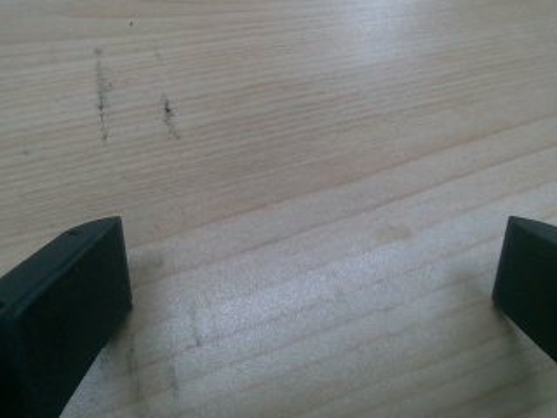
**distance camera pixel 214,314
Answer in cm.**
9.6 centimetres

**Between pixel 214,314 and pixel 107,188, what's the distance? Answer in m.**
0.050 metres

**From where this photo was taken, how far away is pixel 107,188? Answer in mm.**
111 millimetres

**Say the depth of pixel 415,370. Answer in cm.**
9.2 centimetres

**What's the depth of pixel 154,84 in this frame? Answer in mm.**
129 millimetres

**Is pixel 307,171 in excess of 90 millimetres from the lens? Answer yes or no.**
Yes

